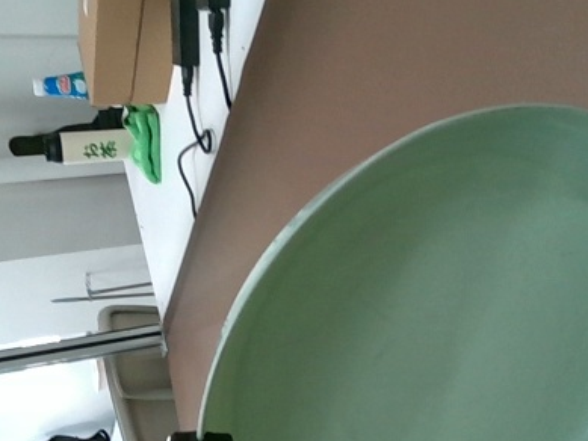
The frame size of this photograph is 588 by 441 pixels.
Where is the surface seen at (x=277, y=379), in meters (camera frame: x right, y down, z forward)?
(-0.005, 0.045, 0.163)

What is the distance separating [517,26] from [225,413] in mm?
264

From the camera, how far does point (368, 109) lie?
0.46 m

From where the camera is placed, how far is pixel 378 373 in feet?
0.58

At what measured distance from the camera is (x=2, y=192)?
8.956ft

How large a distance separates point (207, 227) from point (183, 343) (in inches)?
13.00

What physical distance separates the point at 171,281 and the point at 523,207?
1027mm

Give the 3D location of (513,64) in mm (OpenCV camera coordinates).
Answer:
(116, -83, 329)

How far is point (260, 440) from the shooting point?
0.17 metres

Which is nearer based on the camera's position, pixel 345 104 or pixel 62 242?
pixel 345 104

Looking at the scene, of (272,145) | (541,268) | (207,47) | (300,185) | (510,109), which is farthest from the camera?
(207,47)

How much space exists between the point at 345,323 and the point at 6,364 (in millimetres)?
1157

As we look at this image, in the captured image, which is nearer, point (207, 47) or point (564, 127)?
point (564, 127)

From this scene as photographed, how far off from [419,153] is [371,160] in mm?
13

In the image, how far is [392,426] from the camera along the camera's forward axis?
183mm

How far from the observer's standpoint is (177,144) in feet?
3.29

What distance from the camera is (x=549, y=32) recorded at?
0.31 meters

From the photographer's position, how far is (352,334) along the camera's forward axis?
17.0 centimetres

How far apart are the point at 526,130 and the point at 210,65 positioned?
692 millimetres

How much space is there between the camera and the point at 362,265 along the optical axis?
162mm

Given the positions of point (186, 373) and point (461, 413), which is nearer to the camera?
point (461, 413)

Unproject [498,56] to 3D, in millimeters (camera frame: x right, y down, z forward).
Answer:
(111, -90, 337)

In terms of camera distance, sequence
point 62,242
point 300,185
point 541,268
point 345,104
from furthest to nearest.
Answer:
point 62,242, point 300,185, point 345,104, point 541,268
